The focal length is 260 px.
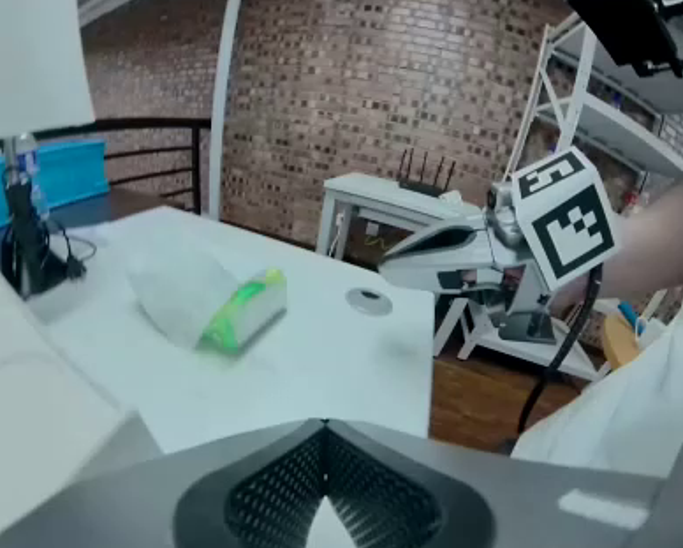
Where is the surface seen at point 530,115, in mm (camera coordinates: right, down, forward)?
(1228, -1034, 1407)

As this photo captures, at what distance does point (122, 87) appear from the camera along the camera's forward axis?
2.180 meters

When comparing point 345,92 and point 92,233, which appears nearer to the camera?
point 92,233

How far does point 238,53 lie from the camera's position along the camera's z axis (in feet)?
5.915

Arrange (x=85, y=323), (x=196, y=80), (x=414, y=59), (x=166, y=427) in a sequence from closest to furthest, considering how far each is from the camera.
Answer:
(x=166, y=427) → (x=85, y=323) → (x=414, y=59) → (x=196, y=80)

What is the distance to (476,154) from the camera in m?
1.693

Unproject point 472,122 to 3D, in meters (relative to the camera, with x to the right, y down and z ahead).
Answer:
(0.900, -1.039, 1.614)

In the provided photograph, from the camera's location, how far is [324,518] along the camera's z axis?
5.34 inches

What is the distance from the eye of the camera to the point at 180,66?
1.964m

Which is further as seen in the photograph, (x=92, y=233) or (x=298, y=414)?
(x=92, y=233)

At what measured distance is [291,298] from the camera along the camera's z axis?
1.122 ft

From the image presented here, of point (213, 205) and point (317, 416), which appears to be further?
point (213, 205)

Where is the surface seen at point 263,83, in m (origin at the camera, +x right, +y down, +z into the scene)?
(-0.610, -1.556, 1.867)

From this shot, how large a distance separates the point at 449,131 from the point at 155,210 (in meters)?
1.852

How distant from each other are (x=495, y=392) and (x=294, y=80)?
2471mm

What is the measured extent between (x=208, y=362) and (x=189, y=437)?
7.7 cm

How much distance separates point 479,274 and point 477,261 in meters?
0.014

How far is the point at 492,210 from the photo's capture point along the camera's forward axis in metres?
0.216

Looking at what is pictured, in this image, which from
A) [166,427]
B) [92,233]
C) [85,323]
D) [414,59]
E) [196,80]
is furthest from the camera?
[196,80]

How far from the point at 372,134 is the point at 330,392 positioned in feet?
6.473

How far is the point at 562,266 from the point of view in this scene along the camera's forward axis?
0.536 feet

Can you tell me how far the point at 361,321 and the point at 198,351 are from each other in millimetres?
194

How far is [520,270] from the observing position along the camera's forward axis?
18.8 centimetres
